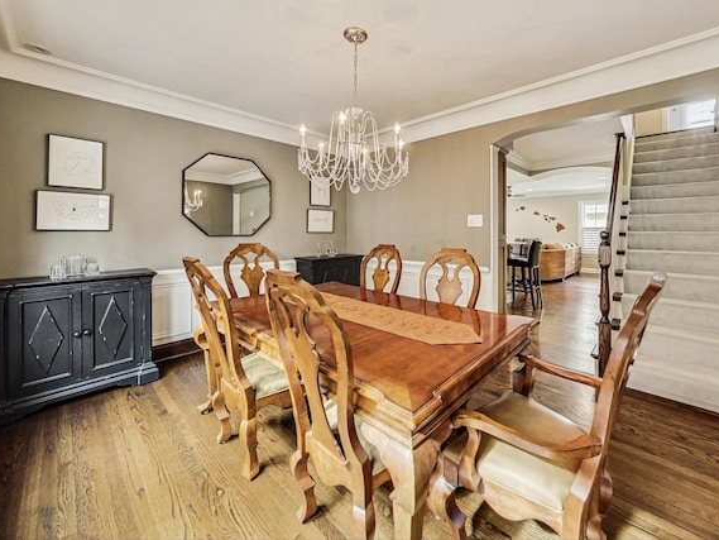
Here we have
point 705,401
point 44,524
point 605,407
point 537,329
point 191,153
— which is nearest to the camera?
point 605,407

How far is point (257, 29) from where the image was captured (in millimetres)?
2203

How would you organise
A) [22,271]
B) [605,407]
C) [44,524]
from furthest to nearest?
[22,271]
[44,524]
[605,407]

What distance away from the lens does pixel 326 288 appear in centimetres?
276

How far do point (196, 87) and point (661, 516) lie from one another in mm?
4170

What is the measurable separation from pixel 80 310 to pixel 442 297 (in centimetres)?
261

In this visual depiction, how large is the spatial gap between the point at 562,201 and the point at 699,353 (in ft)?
29.0

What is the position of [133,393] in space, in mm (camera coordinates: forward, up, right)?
(2613, -934, -1700)

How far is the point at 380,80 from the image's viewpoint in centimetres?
288

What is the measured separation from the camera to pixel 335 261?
13.9 ft

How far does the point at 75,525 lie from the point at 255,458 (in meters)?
0.73

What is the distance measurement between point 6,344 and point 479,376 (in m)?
2.88

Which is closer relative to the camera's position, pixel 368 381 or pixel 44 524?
pixel 368 381

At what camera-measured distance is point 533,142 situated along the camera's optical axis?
4.91 m

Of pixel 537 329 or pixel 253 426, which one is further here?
pixel 537 329

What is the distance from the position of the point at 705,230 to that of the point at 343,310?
3.90 metres

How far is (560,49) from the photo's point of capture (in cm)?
237

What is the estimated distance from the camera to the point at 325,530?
139cm

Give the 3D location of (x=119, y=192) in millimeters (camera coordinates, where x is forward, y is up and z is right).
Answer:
(3057, 679, -2108)

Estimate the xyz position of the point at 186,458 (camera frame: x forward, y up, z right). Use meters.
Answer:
(1.85, -1.01, -0.93)

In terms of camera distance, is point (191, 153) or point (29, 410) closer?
point (29, 410)

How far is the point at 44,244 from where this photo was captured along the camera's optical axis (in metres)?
2.74

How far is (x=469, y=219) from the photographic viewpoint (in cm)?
364
